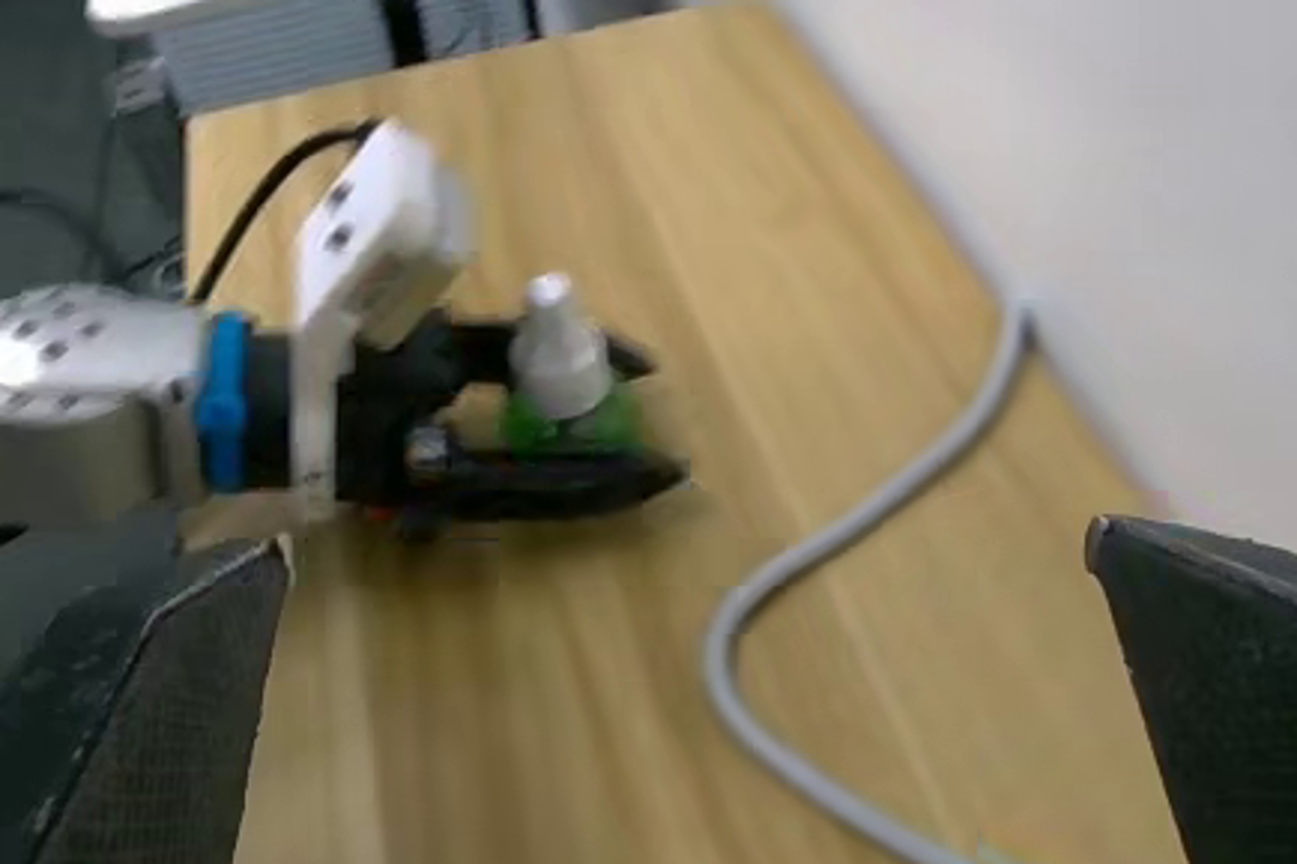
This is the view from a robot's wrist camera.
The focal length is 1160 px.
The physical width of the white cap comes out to 3.0 centimetres.
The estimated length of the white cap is 4.4 centimetres.
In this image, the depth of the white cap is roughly 36.4 centimetres.
